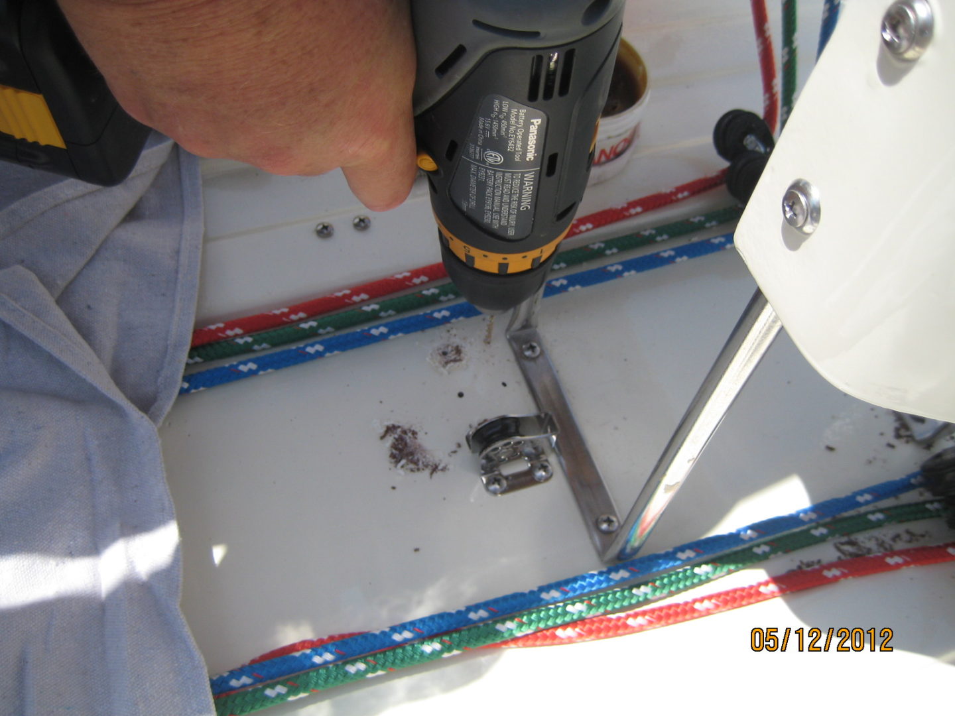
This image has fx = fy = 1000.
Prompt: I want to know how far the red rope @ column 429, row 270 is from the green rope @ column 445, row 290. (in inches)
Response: 0.6 inches

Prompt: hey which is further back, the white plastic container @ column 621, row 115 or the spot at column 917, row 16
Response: The white plastic container @ column 621, row 115

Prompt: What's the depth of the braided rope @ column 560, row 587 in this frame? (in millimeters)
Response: 452 millimeters

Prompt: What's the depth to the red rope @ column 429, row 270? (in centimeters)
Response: 53.3 centimeters

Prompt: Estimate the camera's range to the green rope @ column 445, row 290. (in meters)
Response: 0.525 meters

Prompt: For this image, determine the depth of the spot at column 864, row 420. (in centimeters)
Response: 50.9 centimeters

